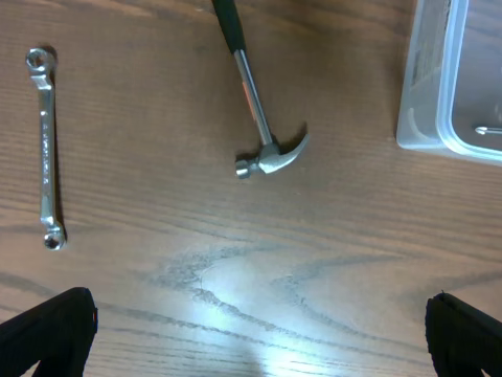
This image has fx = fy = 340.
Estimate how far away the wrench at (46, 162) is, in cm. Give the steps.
True size ≈ 16.8 cm
Opposite edges: (40, 48), (51, 250)
Size in pixels = √((51 − 40)² + (250 − 48)²) = 202 px
Distance from the camera = focal length × true size ÷ size in pixels = 340 × 16.8 ÷ 202 = 28.3 cm
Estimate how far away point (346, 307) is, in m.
0.290
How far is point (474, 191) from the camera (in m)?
0.289
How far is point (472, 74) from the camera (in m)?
0.285
